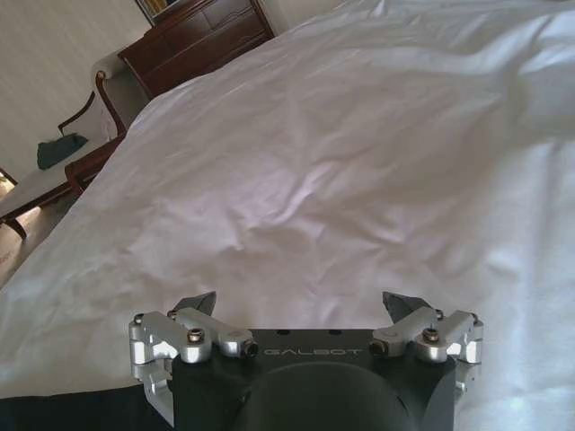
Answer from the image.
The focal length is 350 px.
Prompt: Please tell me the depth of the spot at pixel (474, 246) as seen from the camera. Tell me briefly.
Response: Depth: 255 mm.

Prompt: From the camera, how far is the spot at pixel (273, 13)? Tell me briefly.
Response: Depth: 3029 mm.

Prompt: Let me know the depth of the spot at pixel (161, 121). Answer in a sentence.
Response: I'd say 1116 mm.

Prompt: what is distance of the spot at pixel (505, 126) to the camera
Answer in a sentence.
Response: I'd say 352 mm.

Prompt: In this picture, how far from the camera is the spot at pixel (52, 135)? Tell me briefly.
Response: Approximately 3553 mm.

